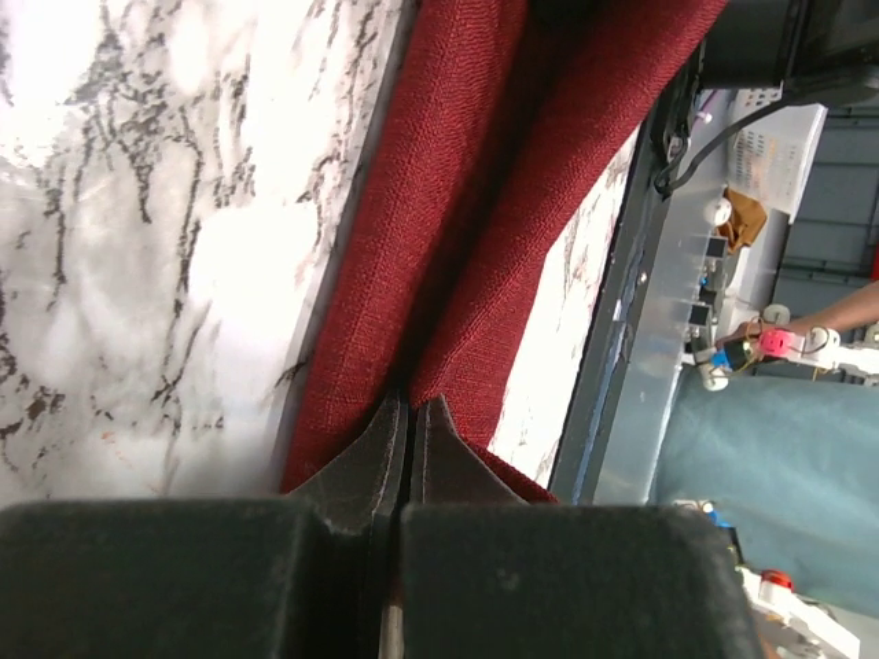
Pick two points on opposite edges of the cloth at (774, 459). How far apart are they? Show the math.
Physical size ≈ 32.8 cm
Opposite edges: (764, 567), (782, 378)
Size in the image = sqrt((782 - 764)^2 + (567 - 378)^2) = 190 px
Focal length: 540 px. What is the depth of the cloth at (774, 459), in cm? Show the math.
Distance = focal length * physical size / size in the image = 540 * 32.8 / 190 = 93.2 cm
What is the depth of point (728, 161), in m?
0.787
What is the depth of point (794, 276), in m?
2.052
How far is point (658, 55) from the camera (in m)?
0.141
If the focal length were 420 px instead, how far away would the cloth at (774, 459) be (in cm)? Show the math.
Distance = focal length * physical size / size in the image = 420 * 32.8 / 190 = 72.5 cm
